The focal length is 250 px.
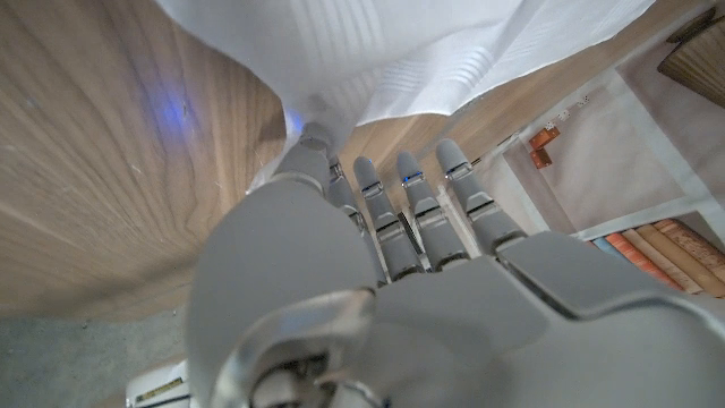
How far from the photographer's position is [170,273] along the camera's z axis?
36.6 cm

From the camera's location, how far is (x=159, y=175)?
16.3 centimetres

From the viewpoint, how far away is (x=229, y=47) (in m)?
0.102

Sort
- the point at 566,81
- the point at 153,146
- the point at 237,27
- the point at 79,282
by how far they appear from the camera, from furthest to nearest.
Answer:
the point at 566,81, the point at 79,282, the point at 153,146, the point at 237,27

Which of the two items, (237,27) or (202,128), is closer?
(237,27)

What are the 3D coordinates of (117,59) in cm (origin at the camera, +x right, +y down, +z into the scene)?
(-9.0, -5.2, 9.5)

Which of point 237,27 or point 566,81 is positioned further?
point 566,81

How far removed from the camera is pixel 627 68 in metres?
0.350

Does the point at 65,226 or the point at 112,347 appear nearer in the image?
the point at 65,226

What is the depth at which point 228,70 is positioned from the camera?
0.118 m

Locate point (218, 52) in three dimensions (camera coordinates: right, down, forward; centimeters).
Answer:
(-5.9, -6.2, 10.8)

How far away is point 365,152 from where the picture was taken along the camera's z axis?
272 mm

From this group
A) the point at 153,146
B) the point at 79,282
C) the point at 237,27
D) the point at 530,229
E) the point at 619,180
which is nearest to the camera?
the point at 237,27

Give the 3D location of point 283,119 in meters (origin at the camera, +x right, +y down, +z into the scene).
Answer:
(-0.048, -0.055, 0.166)

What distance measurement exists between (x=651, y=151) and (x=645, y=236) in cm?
11.7

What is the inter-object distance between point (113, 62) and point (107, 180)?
85mm

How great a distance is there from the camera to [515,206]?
530 millimetres

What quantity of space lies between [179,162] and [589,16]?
334mm

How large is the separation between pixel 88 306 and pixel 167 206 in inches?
11.18

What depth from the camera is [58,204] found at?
150 millimetres

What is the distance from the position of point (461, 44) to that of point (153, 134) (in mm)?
189

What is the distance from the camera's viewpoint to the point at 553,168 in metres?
0.455

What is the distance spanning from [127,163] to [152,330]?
0.672m
